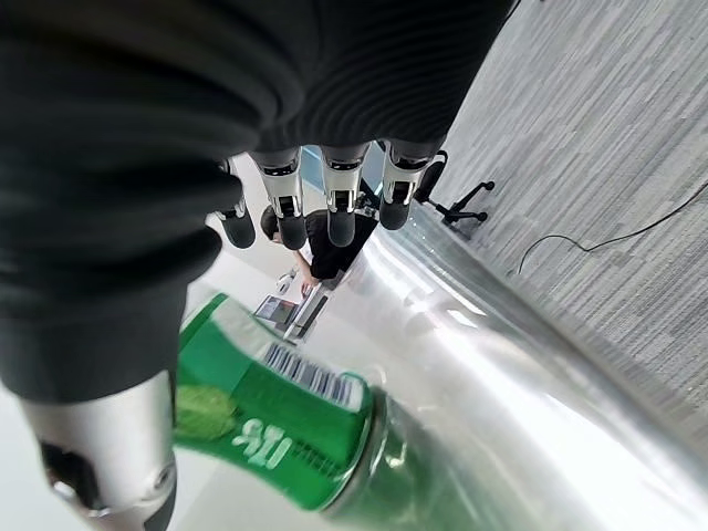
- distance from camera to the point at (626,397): 0.107 m
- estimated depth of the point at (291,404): 0.102 m
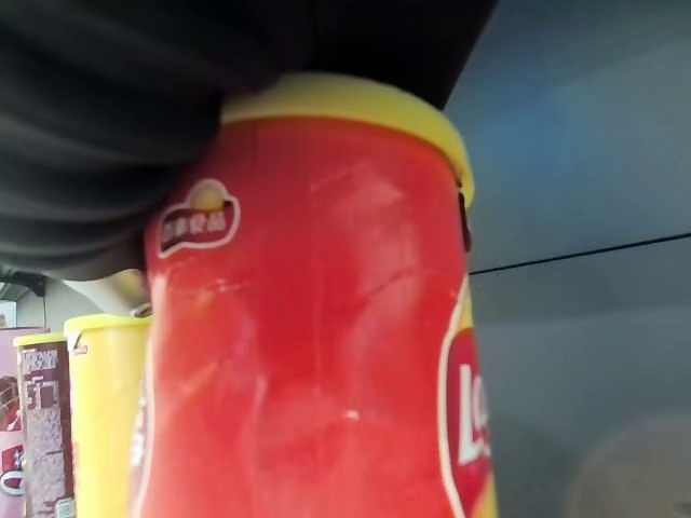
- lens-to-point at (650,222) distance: 0.193 m
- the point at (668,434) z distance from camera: 0.179 m
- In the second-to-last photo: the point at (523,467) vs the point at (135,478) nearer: The point at (135,478)
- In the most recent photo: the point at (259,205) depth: 0.066 m
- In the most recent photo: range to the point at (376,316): 0.066 m
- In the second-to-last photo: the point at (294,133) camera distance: 0.083 m
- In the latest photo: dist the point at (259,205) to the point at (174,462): 0.051 m
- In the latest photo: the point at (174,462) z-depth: 0.063 m
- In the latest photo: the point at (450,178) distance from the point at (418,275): 0.028 m
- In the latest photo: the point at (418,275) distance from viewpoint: 0.069 m
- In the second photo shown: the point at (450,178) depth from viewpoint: 0.080 m
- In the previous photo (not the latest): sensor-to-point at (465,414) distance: 0.140 m
